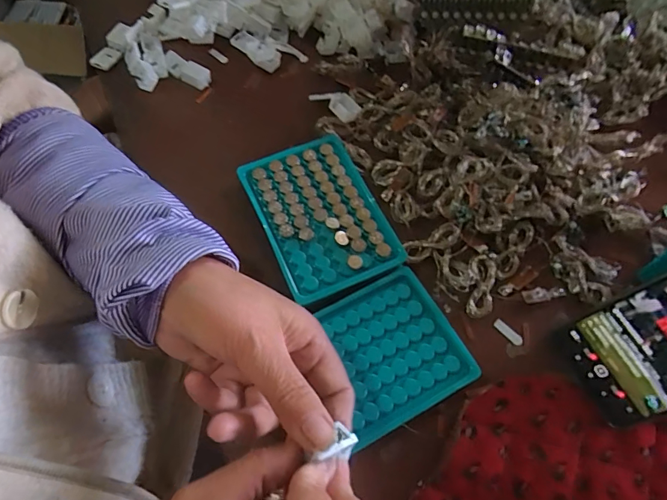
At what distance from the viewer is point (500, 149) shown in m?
0.351

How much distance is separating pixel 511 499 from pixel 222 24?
0.472 m

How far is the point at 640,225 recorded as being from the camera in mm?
372

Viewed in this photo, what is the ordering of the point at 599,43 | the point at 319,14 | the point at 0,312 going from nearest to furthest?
the point at 0,312 → the point at 599,43 → the point at 319,14

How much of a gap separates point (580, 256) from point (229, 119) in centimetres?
33.4

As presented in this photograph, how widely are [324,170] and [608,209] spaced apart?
0.796ft

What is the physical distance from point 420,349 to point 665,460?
0.580 feet

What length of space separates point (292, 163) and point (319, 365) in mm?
182

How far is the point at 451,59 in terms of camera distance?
0.394 metres

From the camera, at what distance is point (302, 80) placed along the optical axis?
1.350 feet

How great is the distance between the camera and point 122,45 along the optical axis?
1.297ft

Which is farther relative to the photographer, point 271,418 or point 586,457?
point 586,457

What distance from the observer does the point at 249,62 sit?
41.4cm

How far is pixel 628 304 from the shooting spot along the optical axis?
30.2cm

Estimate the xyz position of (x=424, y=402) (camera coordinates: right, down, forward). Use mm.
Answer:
(62, 106, 290)

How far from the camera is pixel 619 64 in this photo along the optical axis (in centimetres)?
41.4

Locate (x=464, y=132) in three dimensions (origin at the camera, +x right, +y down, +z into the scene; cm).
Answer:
(11.3, -10.2, 36.7)

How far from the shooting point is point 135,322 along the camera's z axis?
0.737ft

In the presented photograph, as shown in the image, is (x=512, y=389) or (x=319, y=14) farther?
(x=319, y=14)

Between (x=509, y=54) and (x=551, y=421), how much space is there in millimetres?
295

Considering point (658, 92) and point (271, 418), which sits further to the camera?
point (658, 92)

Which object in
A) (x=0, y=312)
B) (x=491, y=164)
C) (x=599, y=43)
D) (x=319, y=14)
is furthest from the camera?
(x=319, y=14)

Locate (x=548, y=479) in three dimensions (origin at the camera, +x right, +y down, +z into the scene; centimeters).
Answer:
(14.2, 15.3, 28.4)
